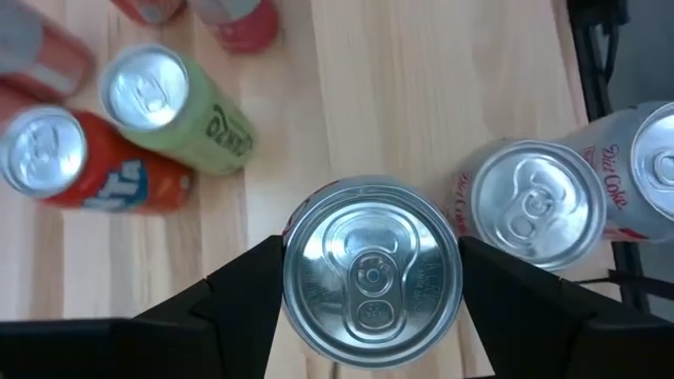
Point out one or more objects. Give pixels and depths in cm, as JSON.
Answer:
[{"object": "silver can", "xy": [371, 275], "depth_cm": 10.1}, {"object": "shelved cans", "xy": [537, 206], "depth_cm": 13.6}]

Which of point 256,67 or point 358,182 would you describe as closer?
point 358,182

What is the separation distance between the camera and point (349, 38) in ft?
0.917

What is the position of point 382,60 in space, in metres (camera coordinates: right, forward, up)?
(0.034, 0.276, 0.108)

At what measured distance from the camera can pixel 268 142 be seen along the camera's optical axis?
1.026 feet

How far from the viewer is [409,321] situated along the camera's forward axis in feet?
0.329

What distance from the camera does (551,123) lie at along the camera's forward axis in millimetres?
267

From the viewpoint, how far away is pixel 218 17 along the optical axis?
26.5 cm

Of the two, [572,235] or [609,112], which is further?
[609,112]

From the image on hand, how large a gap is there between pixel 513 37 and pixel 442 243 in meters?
0.253

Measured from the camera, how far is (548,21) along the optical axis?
11.07 inches

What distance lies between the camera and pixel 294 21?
332 millimetres

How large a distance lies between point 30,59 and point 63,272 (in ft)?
0.587

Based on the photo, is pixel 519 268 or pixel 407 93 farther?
pixel 407 93

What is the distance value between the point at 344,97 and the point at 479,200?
16.0 centimetres

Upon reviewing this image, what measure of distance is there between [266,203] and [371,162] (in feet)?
0.338

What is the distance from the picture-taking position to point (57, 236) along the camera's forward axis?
298 millimetres

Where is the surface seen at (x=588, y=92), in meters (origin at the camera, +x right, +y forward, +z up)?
(0.230, 0.313, 0.094)
